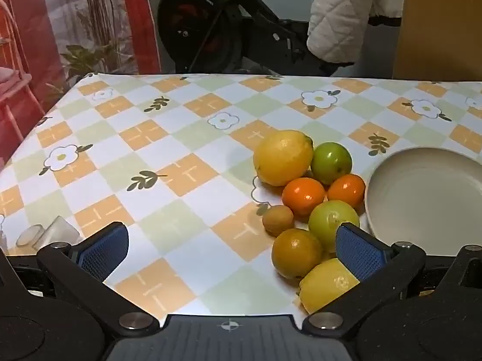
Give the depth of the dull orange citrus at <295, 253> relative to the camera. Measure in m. It's 0.245 m away.
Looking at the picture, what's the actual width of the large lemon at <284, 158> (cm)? 6.6 cm, roughly.
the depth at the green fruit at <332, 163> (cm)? 32.7 cm or so.
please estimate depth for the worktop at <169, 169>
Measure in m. The camera is 0.387 m from the worktop at <169, 169>.
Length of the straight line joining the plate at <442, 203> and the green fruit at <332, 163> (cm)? Around 13.8 cm, point to point.
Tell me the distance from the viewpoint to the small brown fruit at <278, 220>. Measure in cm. That's 29.3 cm.
